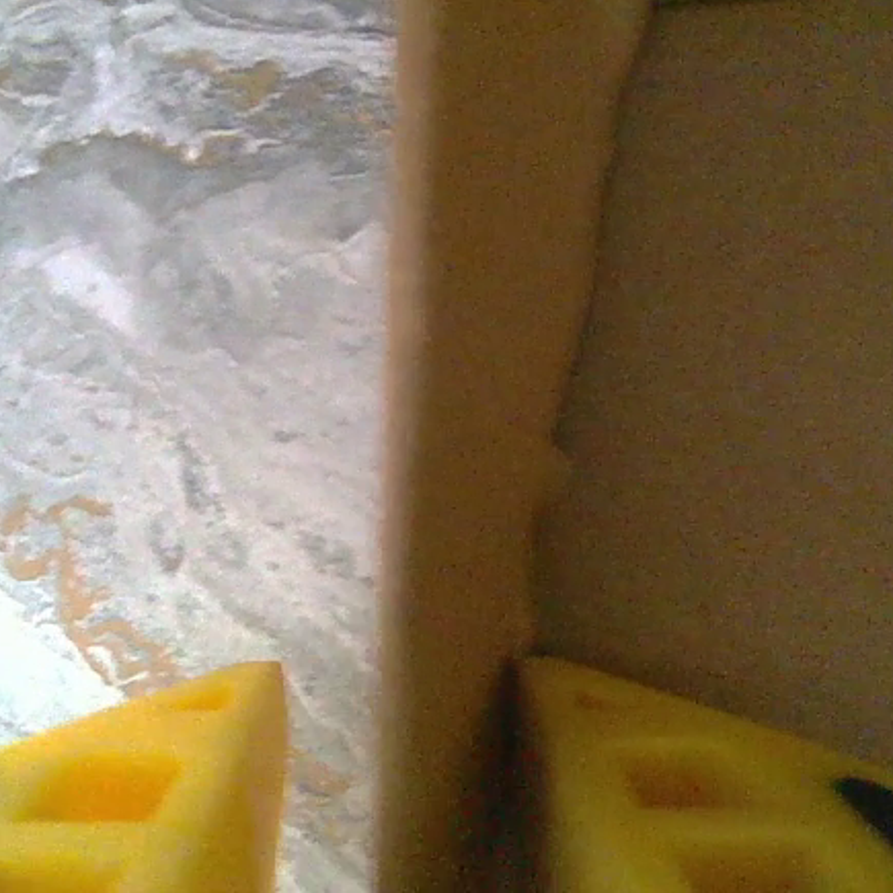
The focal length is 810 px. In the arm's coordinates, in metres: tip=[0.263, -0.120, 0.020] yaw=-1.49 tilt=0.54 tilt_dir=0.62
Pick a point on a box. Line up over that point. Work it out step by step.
Box: pixel (709, 370)
Spot straight below the gripper: (394, 704)
Gap right in the image ≈ 0.034 m
Gap up in the image ≈ 0.037 m
Image right, in the arm's axes = (cos(yaw), sin(yaw)) = (cos(-1.49), sin(-1.49)) = (0.081, -0.997)
Image up, in the arm's axes = (-sin(yaw), cos(yaw)) = (0.997, 0.081)
Move = gap right × image right + gap up × image up = 0.034 × (0.081, -0.997) + 0.037 × (0.997, 0.081) = (0.040, -0.031) m
Goal = tip + move = (0.263, -0.120) + (0.040, -0.031) = (0.303, -0.151) m
Length of the move = √(0.040² + (-0.031)²) = 0.051 m
Lined up before the move (within 0.02 m)? 0.051 ≥ 0.02, so no
